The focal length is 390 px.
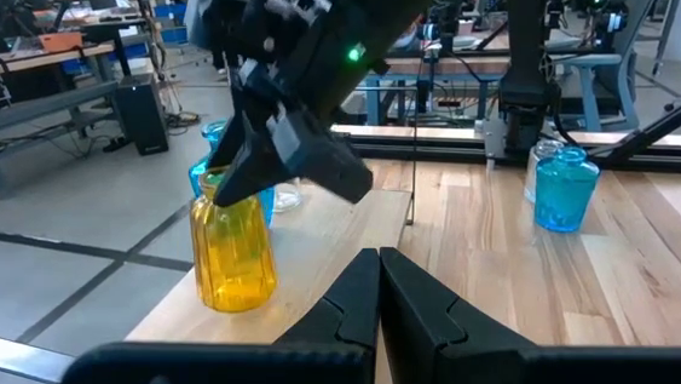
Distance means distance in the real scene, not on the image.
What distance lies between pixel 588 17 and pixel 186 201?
232.5 cm

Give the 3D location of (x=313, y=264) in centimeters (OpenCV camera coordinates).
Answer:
(-2.6, 7.3, 39.1)

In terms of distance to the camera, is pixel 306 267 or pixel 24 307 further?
pixel 24 307

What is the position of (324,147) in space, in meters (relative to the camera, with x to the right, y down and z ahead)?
(-0.008, -0.022, 0.191)

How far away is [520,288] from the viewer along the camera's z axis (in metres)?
0.40

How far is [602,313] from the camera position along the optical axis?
0.36 metres

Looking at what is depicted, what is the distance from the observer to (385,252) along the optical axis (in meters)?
0.10

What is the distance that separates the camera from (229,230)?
308 millimetres

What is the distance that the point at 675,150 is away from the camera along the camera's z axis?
637 mm

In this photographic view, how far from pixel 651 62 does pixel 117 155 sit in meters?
5.67

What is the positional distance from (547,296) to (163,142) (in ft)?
11.18

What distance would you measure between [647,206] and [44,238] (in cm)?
269.2

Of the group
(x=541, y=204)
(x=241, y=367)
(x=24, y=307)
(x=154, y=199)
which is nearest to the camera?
(x=241, y=367)

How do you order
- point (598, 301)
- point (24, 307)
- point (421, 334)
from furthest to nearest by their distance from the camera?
point (24, 307) → point (598, 301) → point (421, 334)

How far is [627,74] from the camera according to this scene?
1800 mm

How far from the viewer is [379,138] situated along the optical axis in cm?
77.6

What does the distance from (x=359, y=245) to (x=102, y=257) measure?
2020 mm

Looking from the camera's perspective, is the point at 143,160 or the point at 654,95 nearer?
the point at 143,160

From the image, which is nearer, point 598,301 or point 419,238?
point 598,301

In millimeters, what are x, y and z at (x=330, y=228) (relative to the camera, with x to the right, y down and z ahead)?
(-11, 42, 448)

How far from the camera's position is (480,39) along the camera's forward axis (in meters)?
1.83

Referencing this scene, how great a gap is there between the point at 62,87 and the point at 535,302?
3912 mm

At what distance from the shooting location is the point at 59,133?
10.630 feet
